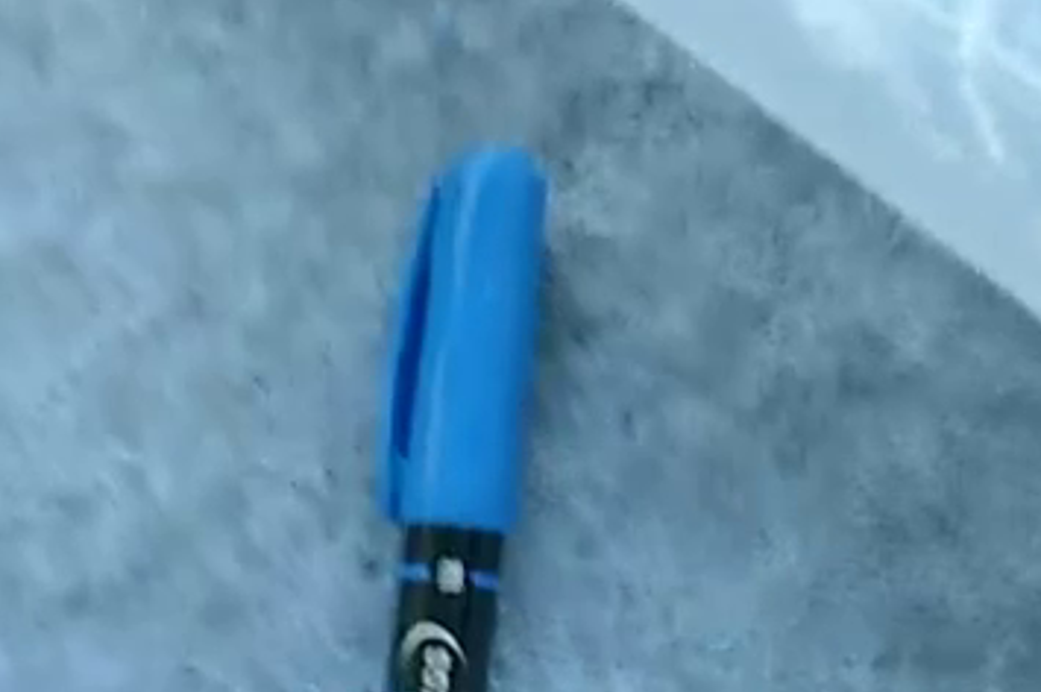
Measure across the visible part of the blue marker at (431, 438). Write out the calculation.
Physical size ≈ 1.5 cm
Edges: (382, 434), (522, 448)
Apparent size = √((522 - 382)² + (448 - 434)²) = 141 px
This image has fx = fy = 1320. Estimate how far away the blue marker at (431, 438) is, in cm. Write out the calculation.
Distance = focal length × physical size / apparent size = 1320 × 1.5 / 141 = 14.0 cm
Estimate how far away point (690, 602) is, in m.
0.14
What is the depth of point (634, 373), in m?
0.15
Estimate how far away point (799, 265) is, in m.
0.14
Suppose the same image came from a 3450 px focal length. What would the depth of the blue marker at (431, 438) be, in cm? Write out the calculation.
Distance = focal length × physical size / apparent size = 3450 × 1.5 / 141 = 36.7 cm
